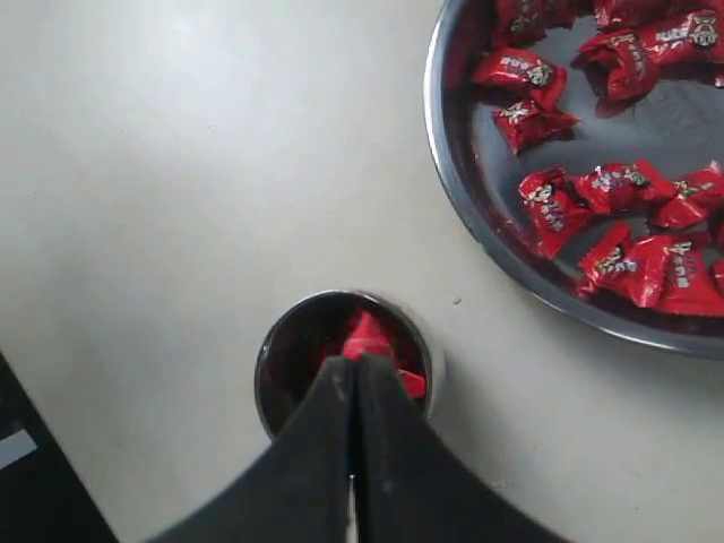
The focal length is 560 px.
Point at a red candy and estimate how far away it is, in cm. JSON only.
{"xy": [518, 72], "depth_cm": 27.7}
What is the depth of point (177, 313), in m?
0.313
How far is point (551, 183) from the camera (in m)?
0.265
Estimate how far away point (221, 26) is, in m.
0.340
